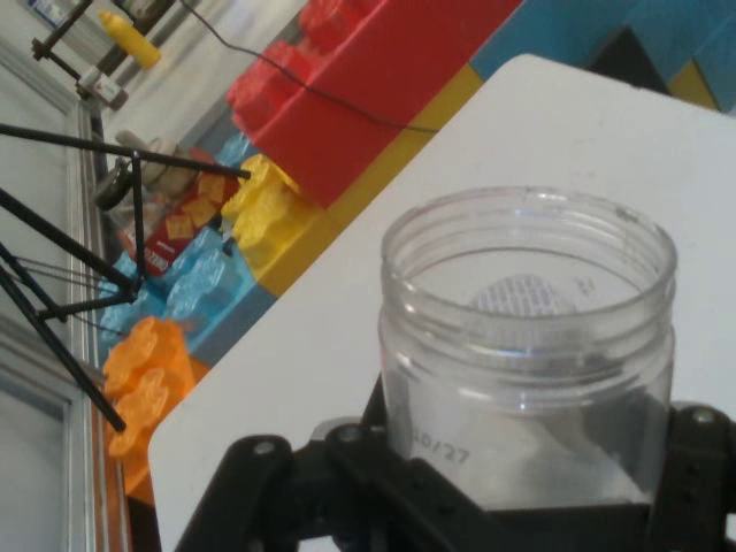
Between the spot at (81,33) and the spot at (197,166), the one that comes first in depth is the spot at (197,166).
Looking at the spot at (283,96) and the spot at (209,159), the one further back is the spot at (209,159).
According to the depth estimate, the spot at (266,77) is eight hundred ninety-eight millimetres from the camera.
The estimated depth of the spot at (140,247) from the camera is one thousand sixty millimetres.
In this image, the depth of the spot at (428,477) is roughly one hundred eleven millimetres.
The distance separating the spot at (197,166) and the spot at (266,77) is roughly two hundred thirty-eight millimetres.
